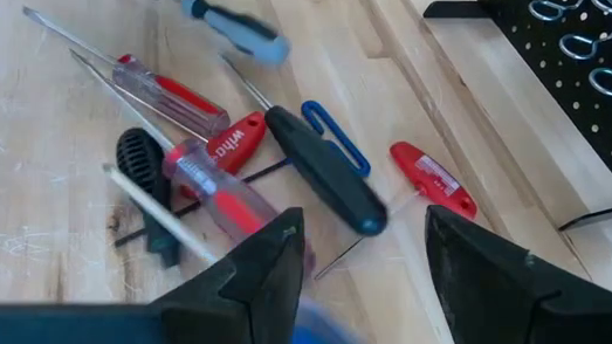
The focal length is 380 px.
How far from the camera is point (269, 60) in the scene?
0.995ft

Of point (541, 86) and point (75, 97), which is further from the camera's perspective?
point (541, 86)

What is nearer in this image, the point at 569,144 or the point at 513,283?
the point at 513,283

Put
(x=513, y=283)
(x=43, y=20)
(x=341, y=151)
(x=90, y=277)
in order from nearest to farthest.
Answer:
(x=513, y=283) < (x=90, y=277) < (x=341, y=151) < (x=43, y=20)

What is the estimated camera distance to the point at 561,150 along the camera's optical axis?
0.321 m

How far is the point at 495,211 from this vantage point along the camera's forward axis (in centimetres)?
27.7

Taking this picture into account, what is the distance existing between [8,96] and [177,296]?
0.294 metres

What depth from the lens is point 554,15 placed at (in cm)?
30.8

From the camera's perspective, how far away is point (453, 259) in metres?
0.086

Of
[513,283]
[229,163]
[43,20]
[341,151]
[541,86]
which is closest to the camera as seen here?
[513,283]

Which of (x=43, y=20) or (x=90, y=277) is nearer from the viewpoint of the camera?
(x=90, y=277)

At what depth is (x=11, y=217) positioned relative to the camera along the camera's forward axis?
231mm

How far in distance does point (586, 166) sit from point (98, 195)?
0.380 meters

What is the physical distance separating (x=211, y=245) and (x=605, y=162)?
12.21 inches

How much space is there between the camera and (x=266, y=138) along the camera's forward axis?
0.932ft

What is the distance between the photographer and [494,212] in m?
0.276

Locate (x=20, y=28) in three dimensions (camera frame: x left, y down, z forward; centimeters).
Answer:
(22.9, -11.5, 31.3)

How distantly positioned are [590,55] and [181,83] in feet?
1.069

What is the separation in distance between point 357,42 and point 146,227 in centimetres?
25.2

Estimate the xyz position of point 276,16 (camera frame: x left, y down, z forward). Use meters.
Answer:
(0.028, -0.151, 0.367)

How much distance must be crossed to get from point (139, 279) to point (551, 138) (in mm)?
344

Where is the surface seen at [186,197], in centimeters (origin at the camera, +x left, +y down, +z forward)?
(7.6, 1.6, 25.0)

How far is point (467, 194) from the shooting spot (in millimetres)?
266
